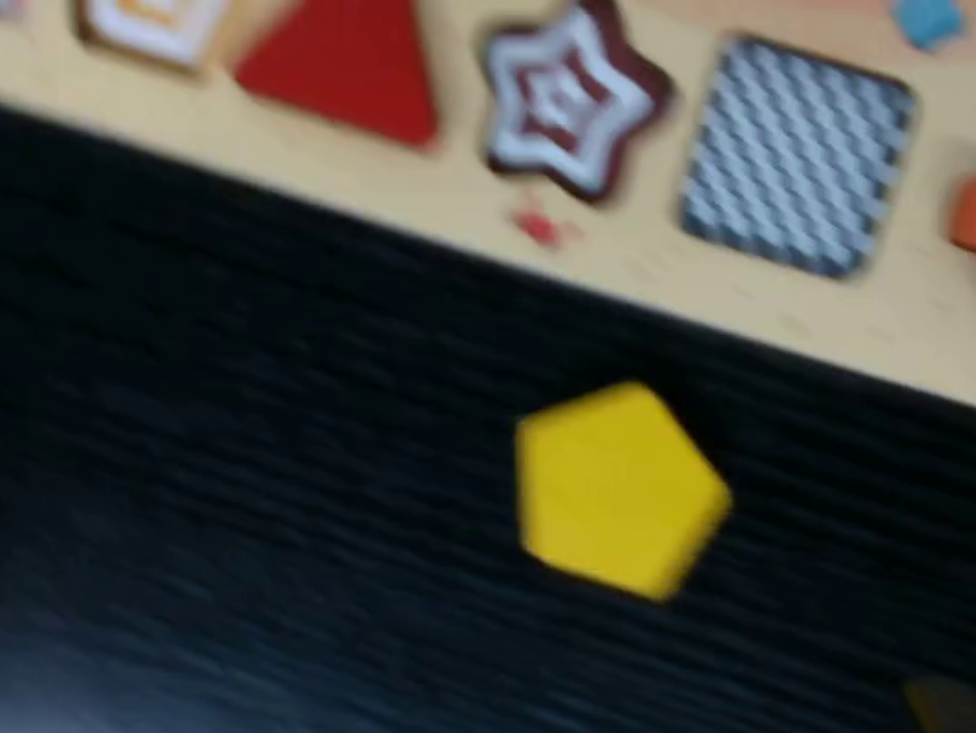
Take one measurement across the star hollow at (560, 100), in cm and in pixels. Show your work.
Physical size ≈ 3.0 cm
Edges: (495, 102), (670, 98)
Size in the image = √((670 − 495)² + (102 − 98)²) = 175 px
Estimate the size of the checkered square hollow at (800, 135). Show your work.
Physical size ≈ 3.4 cm
Edges: (763, 258), (824, 61)
Size in the image = √((824 − 763)² + (258 − 61)²) = 206 px
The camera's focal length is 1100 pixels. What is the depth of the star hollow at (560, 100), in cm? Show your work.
Depth = focal length × physical size ÷ size in the image = 1100 × 3.0 ÷ 175 = 18.9 cm
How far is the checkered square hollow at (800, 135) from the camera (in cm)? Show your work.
Depth = focal length × physical size ÷ size in the image = 1100 × 3.4 ÷ 206 = 18.2 cm
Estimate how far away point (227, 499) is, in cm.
20.6
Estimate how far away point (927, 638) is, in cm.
19.9
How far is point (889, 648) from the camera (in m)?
0.200
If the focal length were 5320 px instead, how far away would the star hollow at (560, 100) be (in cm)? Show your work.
Depth = focal length × physical size ÷ size in the image = 5320 × 3.0 ÷ 175 = 91.2 cm
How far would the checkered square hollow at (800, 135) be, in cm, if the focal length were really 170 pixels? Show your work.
Depth = focal length × physical size ÷ size in the image = 170 × 3.4 ÷ 206 = 2.8 cm
